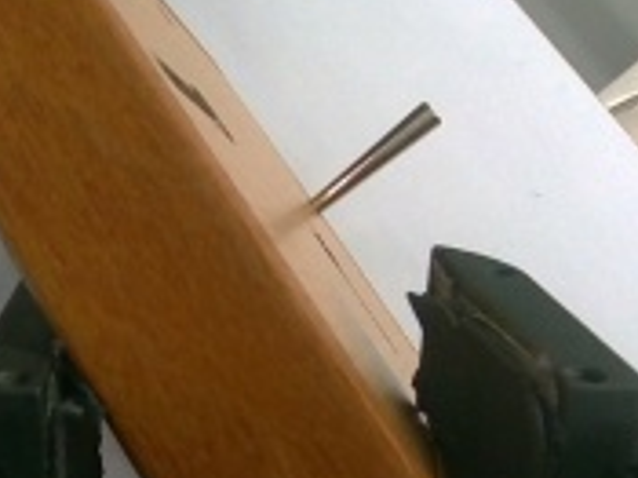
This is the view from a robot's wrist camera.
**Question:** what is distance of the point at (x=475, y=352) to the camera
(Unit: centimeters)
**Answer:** Around 8.8 cm.

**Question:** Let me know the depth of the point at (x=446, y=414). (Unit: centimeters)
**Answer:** Maybe 9.3 cm.

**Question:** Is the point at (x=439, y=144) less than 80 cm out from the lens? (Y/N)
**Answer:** Y

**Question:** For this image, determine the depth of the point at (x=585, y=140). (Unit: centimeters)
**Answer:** It's 42.6 cm away.

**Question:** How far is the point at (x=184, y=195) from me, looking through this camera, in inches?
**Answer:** Roughly 2.9 in from the viewpoint.

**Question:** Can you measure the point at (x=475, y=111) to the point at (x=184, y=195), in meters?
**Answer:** I'd say 0.315 m.

